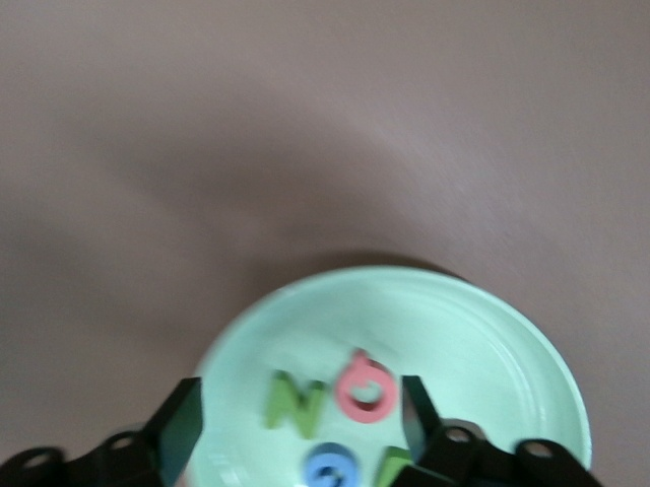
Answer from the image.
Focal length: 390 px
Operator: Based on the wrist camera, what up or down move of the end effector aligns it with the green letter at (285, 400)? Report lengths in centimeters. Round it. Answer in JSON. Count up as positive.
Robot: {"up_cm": -3}
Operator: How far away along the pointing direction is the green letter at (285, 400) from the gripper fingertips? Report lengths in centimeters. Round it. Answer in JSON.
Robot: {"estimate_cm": 4}
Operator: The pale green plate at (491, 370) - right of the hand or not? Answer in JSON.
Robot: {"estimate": true}
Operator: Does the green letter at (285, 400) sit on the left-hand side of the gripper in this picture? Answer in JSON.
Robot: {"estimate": true}
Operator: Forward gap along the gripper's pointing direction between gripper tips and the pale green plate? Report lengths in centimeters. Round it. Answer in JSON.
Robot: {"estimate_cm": 3}
